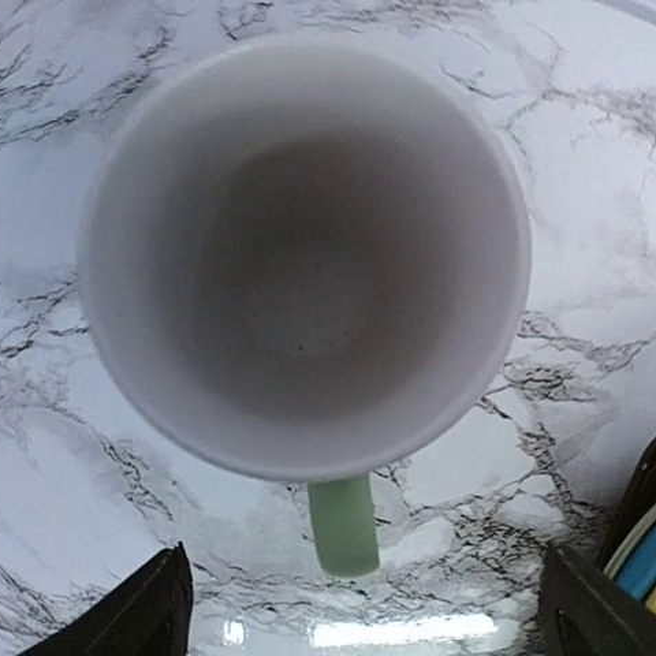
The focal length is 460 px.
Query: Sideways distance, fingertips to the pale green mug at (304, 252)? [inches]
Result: Should be 0.8 in to the left.
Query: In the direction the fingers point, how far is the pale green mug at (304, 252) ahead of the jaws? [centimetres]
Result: 9.8 cm along the approach axis.
